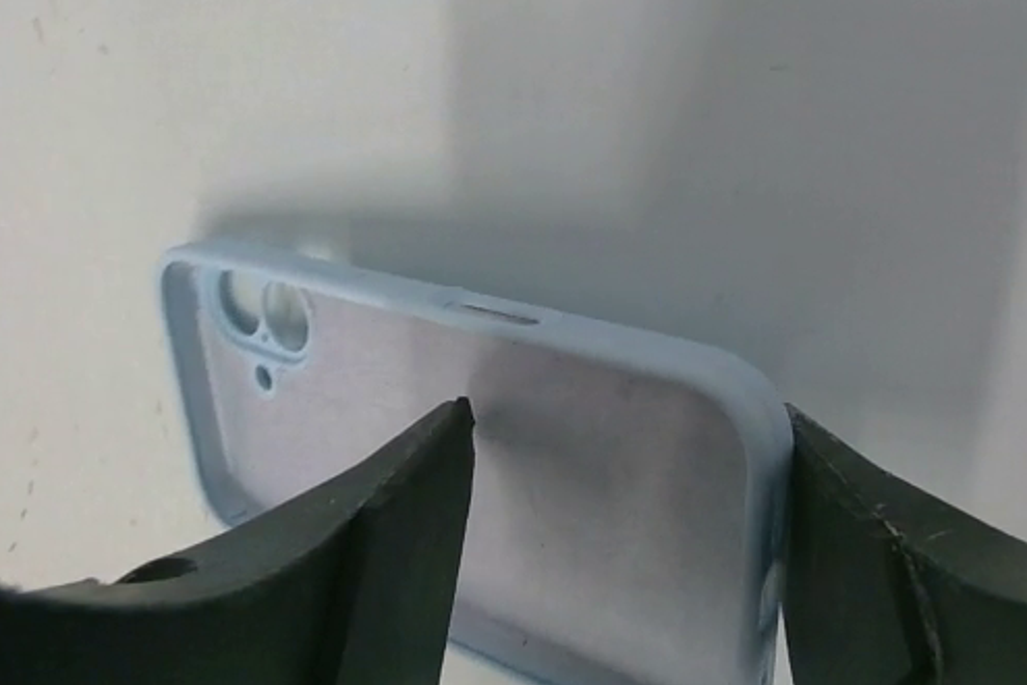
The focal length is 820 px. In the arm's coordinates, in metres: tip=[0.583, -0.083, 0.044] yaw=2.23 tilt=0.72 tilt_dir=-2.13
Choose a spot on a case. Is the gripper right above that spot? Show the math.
Case: at (552, 509)
Where the gripper would land: (614, 416)
Offset right in the picture ≈ -0.015 m
Offset up in the picture ≈ -0.023 m
Picture right, in the arm's axes = (cos(yaw), sin(yaw)) = (cos(2.23), sin(2.23)) = (-0.612, 0.790)
Picture up, in the arm's axes = (-sin(yaw), cos(yaw)) = (-0.790, -0.612)
Move = offset right × picture right + offset up × picture up = -0.015 × (-0.612, 0.790) + (-0.023) × (-0.790, -0.612) = (0.027, 0.002) m
Target = tip + move = (0.583, -0.083) + (0.027, 0.002) = (0.610, -0.081) m
Distance to move = √(0.027² + 0.002²) = 0.027 m
Lined up (within 0.02 m)? 0.027 ≥ 0.02, so no
